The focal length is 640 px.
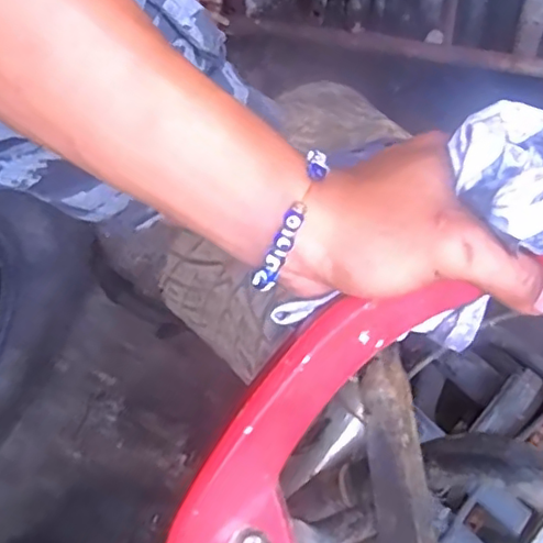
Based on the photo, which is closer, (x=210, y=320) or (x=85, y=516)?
(x=210, y=320)

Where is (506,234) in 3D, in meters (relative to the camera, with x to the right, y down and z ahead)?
(0.088, -0.014, 0.232)

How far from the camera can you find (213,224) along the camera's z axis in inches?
10.20

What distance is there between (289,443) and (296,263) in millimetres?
87

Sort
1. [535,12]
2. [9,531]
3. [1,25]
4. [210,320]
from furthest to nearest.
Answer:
[535,12], [9,531], [210,320], [1,25]

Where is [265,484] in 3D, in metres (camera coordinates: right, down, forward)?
(-0.001, 0.094, 0.302)

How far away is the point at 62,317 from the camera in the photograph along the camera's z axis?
1.083 m

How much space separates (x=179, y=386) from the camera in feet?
3.603

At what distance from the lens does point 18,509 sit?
3.412ft

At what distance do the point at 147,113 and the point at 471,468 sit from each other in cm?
23.2

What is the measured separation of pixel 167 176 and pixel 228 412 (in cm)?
85.7

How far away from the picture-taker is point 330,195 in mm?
247

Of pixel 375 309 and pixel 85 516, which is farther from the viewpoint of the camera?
pixel 85 516

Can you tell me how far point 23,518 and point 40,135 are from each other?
919 mm

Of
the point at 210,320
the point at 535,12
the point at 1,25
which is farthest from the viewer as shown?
the point at 535,12

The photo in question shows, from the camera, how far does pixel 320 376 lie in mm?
281

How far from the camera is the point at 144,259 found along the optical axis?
1.194 metres

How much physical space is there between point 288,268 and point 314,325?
28 millimetres

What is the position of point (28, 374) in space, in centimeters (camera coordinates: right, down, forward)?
(-35.7, 14.7, 101.3)

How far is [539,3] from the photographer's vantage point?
115.8 cm

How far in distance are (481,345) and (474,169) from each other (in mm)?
742

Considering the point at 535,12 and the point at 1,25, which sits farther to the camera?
the point at 535,12

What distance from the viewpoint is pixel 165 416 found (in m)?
1.081
